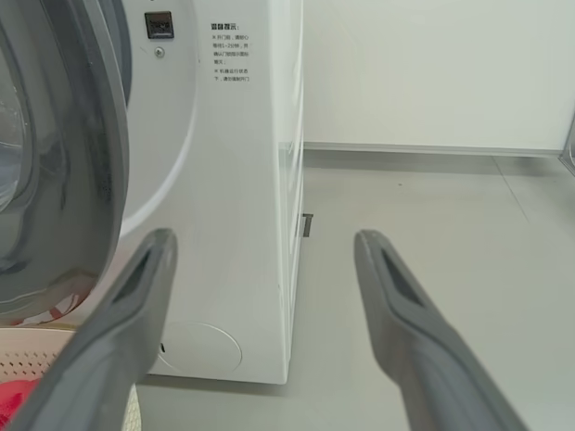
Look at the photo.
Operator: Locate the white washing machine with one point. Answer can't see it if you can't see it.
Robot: (228,147)
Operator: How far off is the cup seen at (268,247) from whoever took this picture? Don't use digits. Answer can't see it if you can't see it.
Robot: can't see it
